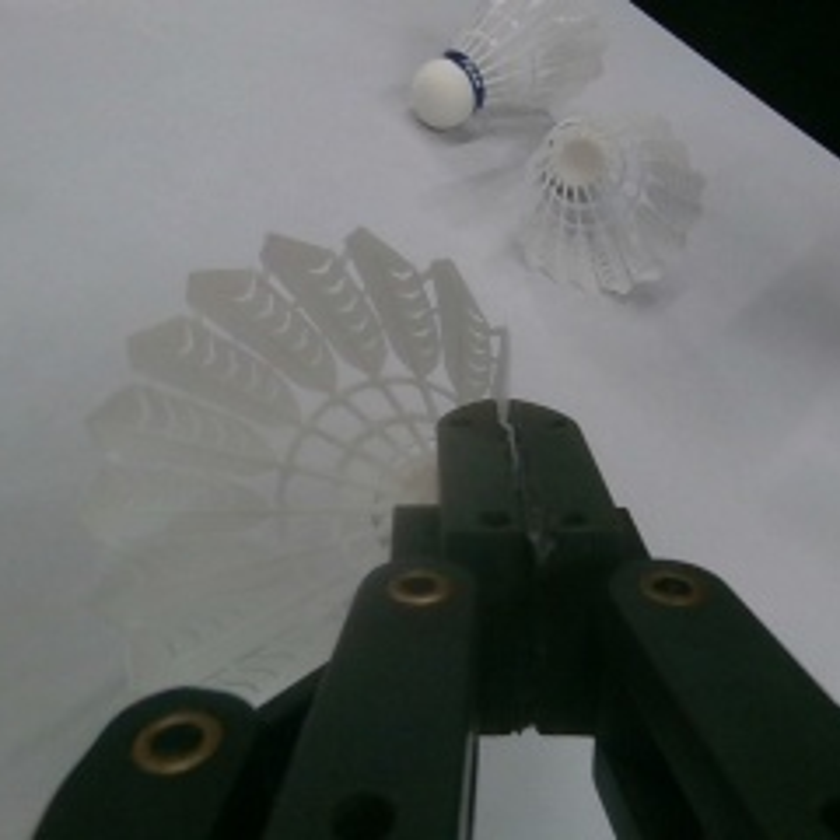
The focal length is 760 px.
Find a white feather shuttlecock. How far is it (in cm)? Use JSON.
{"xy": [264, 439], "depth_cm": 16.1}
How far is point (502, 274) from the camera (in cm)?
26.2
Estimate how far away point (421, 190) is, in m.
0.275
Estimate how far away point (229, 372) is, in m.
0.161
